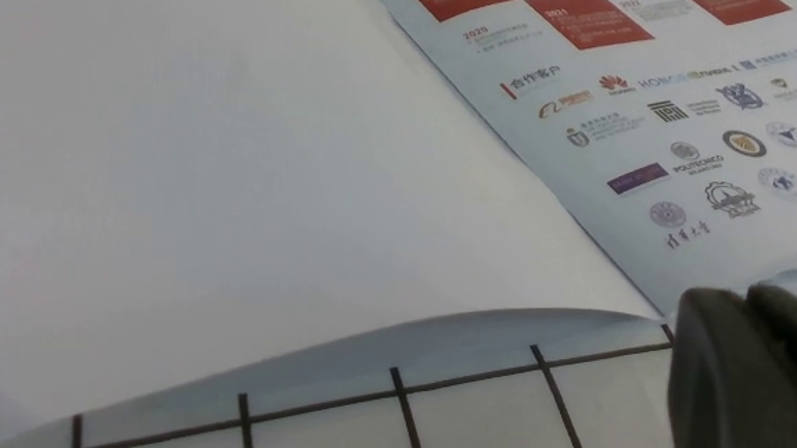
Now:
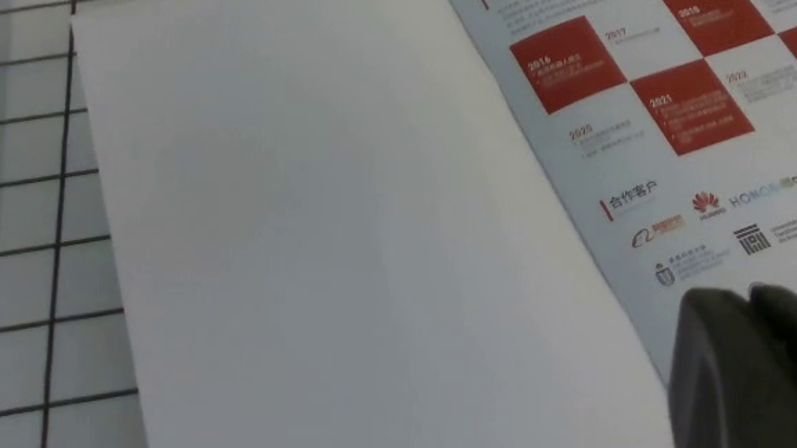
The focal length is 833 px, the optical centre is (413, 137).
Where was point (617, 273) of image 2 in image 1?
[523, 147]
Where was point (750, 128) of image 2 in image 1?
[650, 36]
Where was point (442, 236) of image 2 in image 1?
[319, 86]
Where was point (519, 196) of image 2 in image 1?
[408, 75]
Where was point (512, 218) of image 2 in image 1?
[401, 87]
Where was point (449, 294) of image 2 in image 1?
[326, 132]
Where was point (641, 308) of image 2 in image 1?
[552, 174]
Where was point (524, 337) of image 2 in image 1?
[418, 175]
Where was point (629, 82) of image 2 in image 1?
out of view
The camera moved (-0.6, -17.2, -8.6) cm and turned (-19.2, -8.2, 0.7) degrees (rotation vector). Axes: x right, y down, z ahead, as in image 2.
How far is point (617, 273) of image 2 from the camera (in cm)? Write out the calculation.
Same point in image 1: (523, 147)
Lens distortion: small
Corrected for the turn = (523, 147) rotated by (19.2, 8.2, -0.7) degrees = (657, -149)
Shift in y = -149 - 273 = -422 px
Pixels from centre = -149 - 137 = -286 px
Depth = (focal length * move down - pixels from centre * move ahead) / shift = (833 * (-17.2) - (-286) * (-8.6)) / (-422) = (-14327.6 - 2459.6) / (-422) = -16787.2 / (-422) = 39.8 cm
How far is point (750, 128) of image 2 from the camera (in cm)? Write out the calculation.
Same point in image 1: (650, 36)
Lens distortion: small
Corrected for the turn = (650, 36) rotated by (19.2, 8.2, -0.7) degrees = (818, -292)
Shift in y = -292 - 128 = -420 px
Pixels from centre = -292 - 137 = -429 px
Depth = (focal length * move down - pixels from centre * move ahead) / shift = (833 * (-17.2) - (-429) * (-8.6)) / (-420) = (-14327.6 - 3689.4) / (-420) = -18017 / (-420) = 42.9 cm
